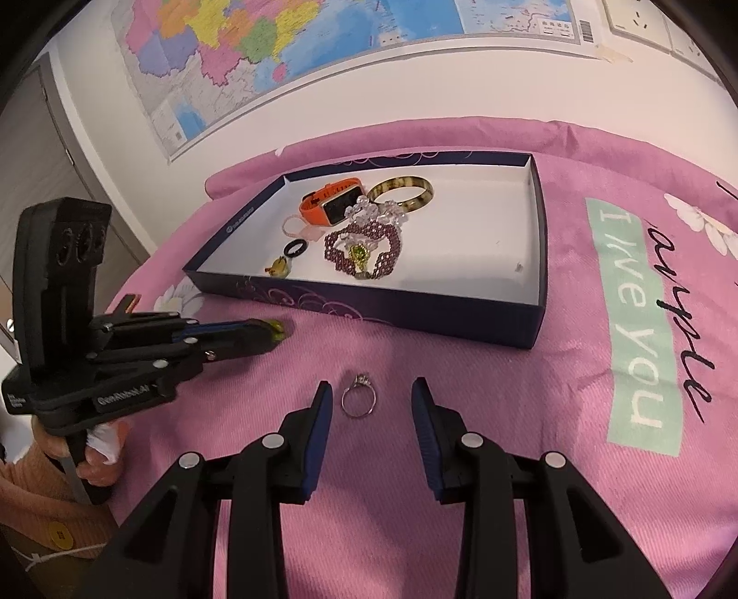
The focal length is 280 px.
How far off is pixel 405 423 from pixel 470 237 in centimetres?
13.3

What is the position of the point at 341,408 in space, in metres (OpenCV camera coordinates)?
(-0.014, 0.044, 0.133)

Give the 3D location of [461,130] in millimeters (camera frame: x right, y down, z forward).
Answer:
(107, -224, 268)

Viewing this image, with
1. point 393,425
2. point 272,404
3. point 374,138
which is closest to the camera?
point 393,425

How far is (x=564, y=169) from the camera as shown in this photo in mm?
196

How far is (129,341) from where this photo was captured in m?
0.13

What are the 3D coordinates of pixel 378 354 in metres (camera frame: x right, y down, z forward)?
(0.004, 0.018, 0.146)

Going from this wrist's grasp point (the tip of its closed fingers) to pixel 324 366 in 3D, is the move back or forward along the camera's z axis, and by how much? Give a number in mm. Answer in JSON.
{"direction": "forward", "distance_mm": 23}

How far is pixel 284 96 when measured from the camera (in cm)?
32.8

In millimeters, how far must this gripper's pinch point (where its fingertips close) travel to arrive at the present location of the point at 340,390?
20

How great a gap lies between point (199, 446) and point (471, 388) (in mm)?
160

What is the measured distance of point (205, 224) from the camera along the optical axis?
393 millimetres

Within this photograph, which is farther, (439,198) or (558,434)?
(439,198)

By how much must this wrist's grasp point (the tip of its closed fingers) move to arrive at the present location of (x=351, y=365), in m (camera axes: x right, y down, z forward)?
(-0.011, -0.012, 0.018)

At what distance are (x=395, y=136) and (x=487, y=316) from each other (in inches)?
12.08

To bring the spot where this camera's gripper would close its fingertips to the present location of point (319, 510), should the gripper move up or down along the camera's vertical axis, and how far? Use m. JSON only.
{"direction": "down", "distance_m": 0.048}

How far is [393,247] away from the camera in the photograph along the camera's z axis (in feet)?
0.60

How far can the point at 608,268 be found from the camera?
5.14 inches

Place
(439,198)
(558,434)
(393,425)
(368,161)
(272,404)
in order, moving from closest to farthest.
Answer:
(558,434) → (393,425) → (272,404) → (439,198) → (368,161)

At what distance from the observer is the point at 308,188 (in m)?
0.31

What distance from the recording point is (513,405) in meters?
0.11

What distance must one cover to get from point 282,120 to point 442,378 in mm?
467

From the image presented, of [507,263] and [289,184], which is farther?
[289,184]

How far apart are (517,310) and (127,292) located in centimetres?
53.8

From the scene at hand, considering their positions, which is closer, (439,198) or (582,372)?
(582,372)

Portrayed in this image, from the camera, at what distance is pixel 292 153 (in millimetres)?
395

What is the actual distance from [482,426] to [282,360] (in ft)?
0.38
